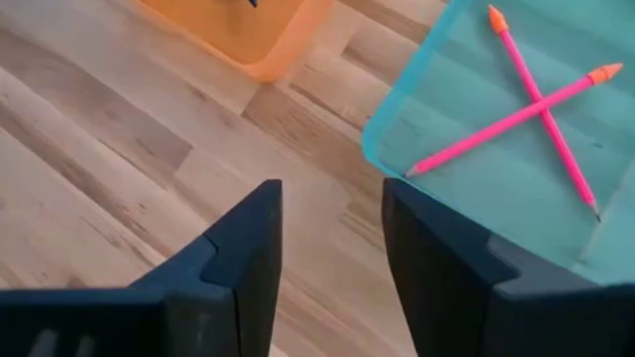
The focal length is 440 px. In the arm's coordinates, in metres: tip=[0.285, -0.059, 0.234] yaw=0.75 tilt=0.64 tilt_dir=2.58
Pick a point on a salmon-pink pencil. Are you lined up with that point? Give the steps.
Salmon-pink pencil: at (603, 73)
Spot straight below the gripper: (368, 224)
Offset right in the image ~ 0.185 m
Offset up in the image ~ 0.113 m
Image right, in the arm's axes = (cos(yaw), sin(yaw)) = (cos(0.75), sin(0.75)) = (0.732, 0.682)
Image up, in the arm's axes = (-sin(yaw), cos(yaw)) = (-0.682, 0.732)
Move = offset right * image right + offset up * image up = 0.185 * (0.732, 0.682) + 0.113 * (-0.682, 0.732) = (0.058, 0.209) m
Target = tip + move = (0.285, -0.059) + (0.058, 0.209) = (0.343, 0.150) m
Length of the move = sqrt(0.058**2 + 0.209**2) = 0.217 m
Lined up (within 0.02 m)? 0.217 >= 0.02, so no
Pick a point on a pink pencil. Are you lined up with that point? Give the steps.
Pink pencil: at (498, 20)
Spot straight below the gripper: (368, 224)
Offset right in the image ~ 0.112 m
Offset up in the image ~ 0.162 m
Image right, in the arm's axes = (cos(yaw), sin(yaw)) = (cos(0.75), sin(0.75)) = (0.732, 0.682)
Image up, in the arm's axes = (-sin(yaw), cos(yaw)) = (-0.682, 0.732)
Move = offset right * image right + offset up * image up = 0.112 * (0.732, 0.682) + 0.162 * (-0.682, 0.732) = (-0.029, 0.195) m
Target = tip + move = (0.285, -0.059) + (-0.029, 0.195) = (0.256, 0.136) m
Length of the move = sqrt((-0.029)**2 + 0.195**2) = 0.197 m
Lined up (within 0.02 m)? 0.197 >= 0.02, so no
